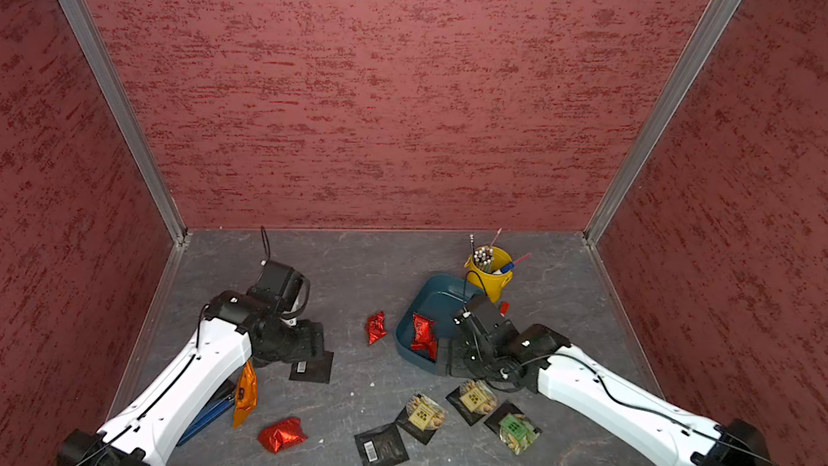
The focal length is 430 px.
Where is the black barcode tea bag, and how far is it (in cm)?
(382, 447), 85.8 cm
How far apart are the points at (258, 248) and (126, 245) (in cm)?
32.2
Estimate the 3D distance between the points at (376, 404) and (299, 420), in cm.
16.3
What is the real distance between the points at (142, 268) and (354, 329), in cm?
55.8
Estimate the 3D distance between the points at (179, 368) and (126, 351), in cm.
64.6
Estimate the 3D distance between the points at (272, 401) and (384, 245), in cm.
51.6
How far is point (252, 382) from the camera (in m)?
0.91
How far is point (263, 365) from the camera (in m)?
0.73
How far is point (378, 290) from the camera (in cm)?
111.0
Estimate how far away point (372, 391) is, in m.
0.94
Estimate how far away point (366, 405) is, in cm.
91.5
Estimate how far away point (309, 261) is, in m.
1.17
